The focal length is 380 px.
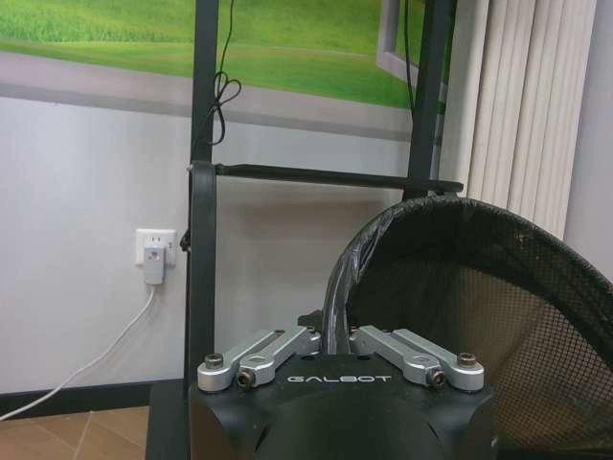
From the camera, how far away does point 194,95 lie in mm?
726

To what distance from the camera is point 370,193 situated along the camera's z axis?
40.20 inches

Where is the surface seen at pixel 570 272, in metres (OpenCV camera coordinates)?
(0.187, 0.026, 0.267)

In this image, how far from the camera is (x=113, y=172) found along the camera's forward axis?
0.827m

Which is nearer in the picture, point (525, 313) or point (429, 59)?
point (525, 313)

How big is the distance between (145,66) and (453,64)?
0.753 m

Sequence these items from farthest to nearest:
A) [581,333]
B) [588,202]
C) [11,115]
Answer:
[588,202]
[11,115]
[581,333]

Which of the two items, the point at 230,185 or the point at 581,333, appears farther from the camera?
the point at 230,185

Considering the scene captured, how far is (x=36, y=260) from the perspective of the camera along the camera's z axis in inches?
31.90

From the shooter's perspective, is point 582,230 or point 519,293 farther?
point 582,230

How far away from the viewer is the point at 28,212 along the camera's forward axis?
2.596ft

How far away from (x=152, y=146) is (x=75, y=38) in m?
0.253

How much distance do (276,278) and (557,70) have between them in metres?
0.904

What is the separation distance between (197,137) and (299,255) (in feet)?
1.320

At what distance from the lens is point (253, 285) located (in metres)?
0.964

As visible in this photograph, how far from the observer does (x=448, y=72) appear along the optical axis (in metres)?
1.013

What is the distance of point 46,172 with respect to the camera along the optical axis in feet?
2.588

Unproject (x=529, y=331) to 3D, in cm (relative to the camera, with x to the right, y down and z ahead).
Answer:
(16.7, 7.2, 28.2)

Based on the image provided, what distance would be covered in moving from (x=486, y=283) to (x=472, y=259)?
0.075ft

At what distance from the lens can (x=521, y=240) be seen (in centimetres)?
27.0

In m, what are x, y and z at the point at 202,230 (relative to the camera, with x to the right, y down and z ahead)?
(-0.178, -0.009, 0.636)

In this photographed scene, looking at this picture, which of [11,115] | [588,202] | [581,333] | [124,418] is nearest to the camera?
[581,333]

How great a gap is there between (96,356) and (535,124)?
1233mm
